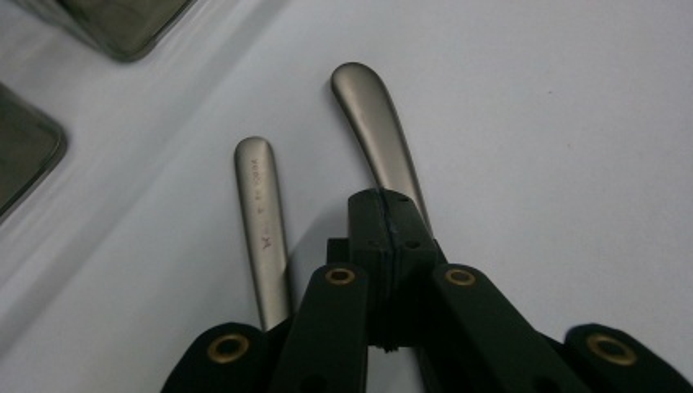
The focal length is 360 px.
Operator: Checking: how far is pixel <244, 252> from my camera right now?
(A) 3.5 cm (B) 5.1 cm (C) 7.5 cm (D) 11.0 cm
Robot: D
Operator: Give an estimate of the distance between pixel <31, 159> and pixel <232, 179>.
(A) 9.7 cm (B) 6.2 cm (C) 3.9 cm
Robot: B
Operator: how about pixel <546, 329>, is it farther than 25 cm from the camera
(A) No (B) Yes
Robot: A
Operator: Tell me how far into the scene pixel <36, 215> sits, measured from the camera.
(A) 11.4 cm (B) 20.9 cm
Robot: A
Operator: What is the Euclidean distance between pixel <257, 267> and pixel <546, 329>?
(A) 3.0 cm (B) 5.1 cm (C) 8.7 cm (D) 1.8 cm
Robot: C
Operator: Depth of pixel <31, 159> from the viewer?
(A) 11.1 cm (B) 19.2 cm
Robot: A
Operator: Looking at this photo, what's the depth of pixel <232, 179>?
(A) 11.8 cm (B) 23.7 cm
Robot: A
